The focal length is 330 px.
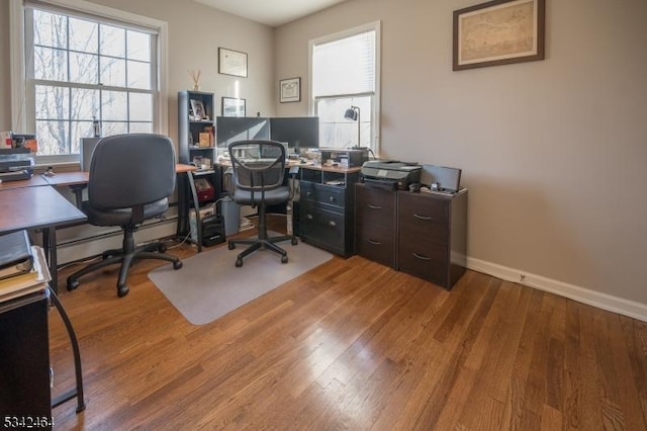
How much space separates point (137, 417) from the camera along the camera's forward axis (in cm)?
130

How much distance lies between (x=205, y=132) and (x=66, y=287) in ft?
6.14

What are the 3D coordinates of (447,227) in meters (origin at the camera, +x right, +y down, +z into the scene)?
(0.87, 0.08, 2.35)

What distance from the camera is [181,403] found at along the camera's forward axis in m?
1.37

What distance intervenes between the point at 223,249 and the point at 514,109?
2633 mm

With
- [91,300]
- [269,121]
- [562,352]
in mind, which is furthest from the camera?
[269,121]

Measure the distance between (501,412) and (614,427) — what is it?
0.40 m

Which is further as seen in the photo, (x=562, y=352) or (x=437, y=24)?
(x=437, y=24)

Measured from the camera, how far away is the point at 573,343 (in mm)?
1789

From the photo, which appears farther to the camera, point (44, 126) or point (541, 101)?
point (44, 126)

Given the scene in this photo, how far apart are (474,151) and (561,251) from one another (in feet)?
3.07

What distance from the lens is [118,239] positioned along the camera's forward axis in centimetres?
304

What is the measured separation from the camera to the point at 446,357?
1663 mm

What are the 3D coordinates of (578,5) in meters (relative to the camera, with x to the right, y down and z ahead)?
(1.59, -1.31, 2.08)

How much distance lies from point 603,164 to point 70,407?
10.1 feet

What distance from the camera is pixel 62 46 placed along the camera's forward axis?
2744mm

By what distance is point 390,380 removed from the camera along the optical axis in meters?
1.50

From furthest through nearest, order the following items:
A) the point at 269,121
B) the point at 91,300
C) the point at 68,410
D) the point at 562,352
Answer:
the point at 269,121
the point at 91,300
the point at 562,352
the point at 68,410

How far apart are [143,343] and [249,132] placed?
7.84 feet

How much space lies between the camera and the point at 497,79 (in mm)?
2443

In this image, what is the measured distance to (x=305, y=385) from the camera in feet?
4.83

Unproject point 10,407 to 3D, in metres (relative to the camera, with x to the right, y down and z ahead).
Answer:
(-0.82, 0.50, 0.88)

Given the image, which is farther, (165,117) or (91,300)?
(165,117)
